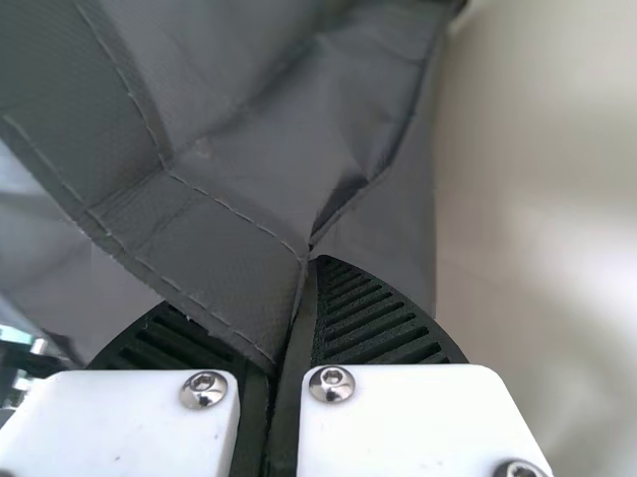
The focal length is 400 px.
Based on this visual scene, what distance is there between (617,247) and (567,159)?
6.6cm

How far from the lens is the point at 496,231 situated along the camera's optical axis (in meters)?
0.267

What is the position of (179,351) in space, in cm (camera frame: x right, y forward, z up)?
(-2.8, 8.0, -2.3)

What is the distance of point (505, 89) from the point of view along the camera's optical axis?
0.992 feet

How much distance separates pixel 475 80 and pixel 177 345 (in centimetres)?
33.6

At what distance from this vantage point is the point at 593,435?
0.187 metres

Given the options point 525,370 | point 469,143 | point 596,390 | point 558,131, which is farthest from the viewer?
point 469,143

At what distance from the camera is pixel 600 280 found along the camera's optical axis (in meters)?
0.206

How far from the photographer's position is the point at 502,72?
0.311 metres

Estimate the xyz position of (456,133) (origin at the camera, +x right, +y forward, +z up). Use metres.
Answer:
(0.115, 0.329, 0.087)

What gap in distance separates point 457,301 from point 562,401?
87 mm

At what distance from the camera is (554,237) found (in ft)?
0.768

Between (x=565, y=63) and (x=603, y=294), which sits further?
(x=565, y=63)

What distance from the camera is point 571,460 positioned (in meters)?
0.190

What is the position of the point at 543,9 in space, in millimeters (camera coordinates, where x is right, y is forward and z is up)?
(171, 299, 174)

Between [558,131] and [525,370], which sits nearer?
[525,370]

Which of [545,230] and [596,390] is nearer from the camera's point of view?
[596,390]

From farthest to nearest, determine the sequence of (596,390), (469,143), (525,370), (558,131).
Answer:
(469,143)
(558,131)
(525,370)
(596,390)

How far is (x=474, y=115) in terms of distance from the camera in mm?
320

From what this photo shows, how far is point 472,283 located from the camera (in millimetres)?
268

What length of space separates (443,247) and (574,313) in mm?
103

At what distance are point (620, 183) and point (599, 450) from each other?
0.137 m

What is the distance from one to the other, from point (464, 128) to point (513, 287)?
14.4 cm
